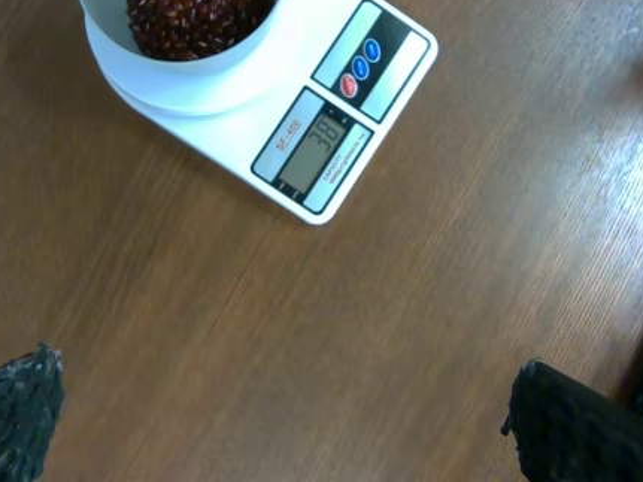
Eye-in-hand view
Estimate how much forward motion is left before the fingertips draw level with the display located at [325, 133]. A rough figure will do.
Around 0.24 metres to go.
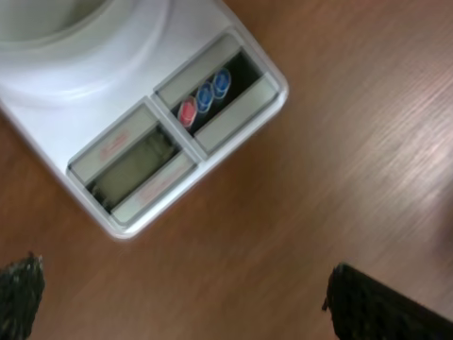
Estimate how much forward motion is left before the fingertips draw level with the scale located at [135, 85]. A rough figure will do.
Around 0.13 metres to go.
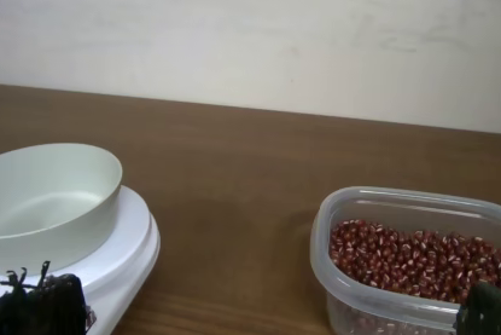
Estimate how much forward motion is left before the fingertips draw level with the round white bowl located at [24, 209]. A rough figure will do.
Around 0.20 metres to go.
